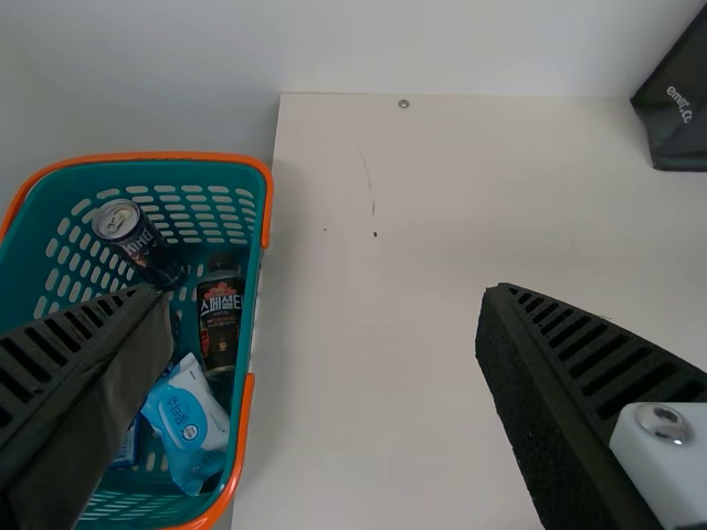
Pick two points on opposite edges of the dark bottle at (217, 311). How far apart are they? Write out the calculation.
Physical span ≈ 17.0 cm
Edge pixels: (211, 379), (224, 252)
Apparent span = √((224 − 211)² + (379 − 252)²) = 128 px
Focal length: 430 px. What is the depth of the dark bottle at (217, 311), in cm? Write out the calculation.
Depth = focal length × physical span ÷ apparent span = 430 × 17.0 ÷ 128 = 57.1 cm
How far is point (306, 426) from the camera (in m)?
0.406
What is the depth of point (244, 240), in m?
0.612
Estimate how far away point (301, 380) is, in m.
0.425
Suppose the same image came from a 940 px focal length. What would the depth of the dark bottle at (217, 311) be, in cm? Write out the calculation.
Depth = focal length × physical span ÷ apparent span = 940 × 17.0 ÷ 128 = 124.8 cm
